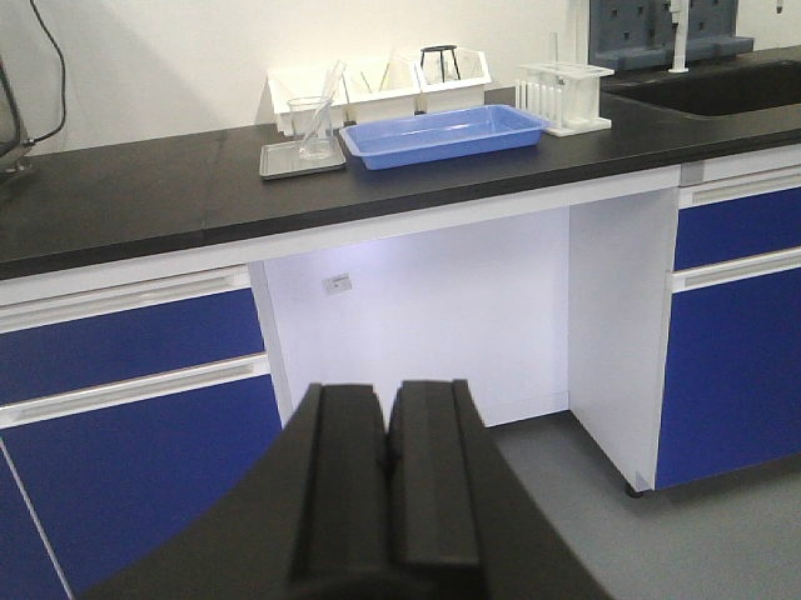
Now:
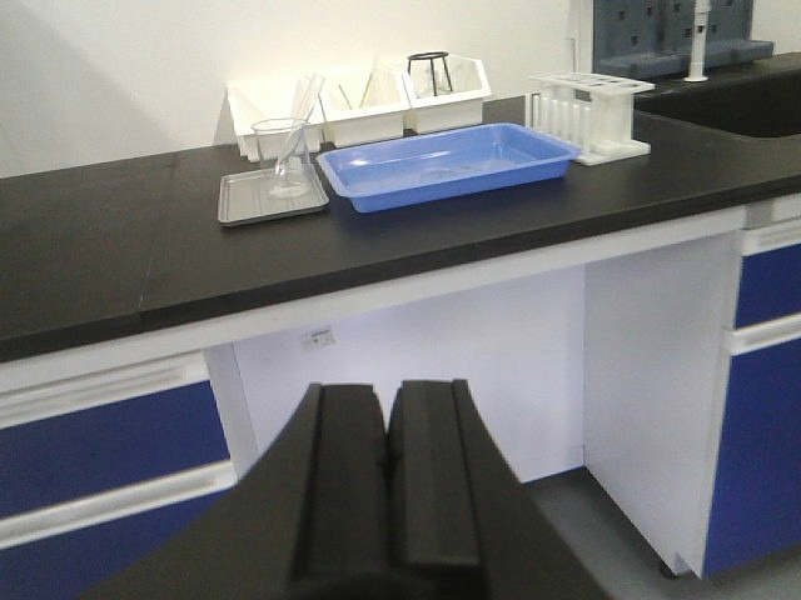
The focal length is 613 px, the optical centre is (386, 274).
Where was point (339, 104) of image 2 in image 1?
[361, 88]
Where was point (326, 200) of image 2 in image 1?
[344, 161]
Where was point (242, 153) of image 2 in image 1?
[279, 129]
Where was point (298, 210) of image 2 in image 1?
[322, 168]
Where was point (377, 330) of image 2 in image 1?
[388, 279]
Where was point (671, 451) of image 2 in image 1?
[633, 384]
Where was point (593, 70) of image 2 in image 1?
[588, 62]
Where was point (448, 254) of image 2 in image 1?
[433, 196]
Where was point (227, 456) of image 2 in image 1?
[263, 350]
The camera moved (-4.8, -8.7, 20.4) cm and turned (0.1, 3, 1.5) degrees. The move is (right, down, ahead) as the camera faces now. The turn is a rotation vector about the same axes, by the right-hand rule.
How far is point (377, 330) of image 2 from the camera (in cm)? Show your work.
In image 1: (388, 279)
Lens distortion: small
With the camera's turn undone = (388, 279) rotated by (-0.1, -3, -1.5) degrees = (356, 280)
Shift in y = 280 − 330 = -50 px
Pixels from centre = 280 − 274 = 6 px
Depth = (focal length × move down − pixels from centre × move ahead) ÷ shift = (613 × (-8.7) − 6 × 20.4) ÷ (-50) = (-5333.1 − 122.4) ÷ (-50) = -5455.5 ÷ (-50) = 109.1 cm
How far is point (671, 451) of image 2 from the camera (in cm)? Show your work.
In image 1: (633, 384)
Lens distortion: small
With the camera's turn undone = (633, 384) rotated by (-0.1, -3, -1.5) degrees = (599, 377)
Shift in y = 377 − 451 = -74 px
Pixels from centre = 377 − 274 = 103 px
Depth = (focal length × move down − pixels from centre × move ahead) ÷ shift = (613 × (-8.7) − 103 × 20.4) ÷ (-74) = (-5333.1 − 2101.2) ÷ (-74) = -7434.3 ÷ (-74) = 100.5 cm
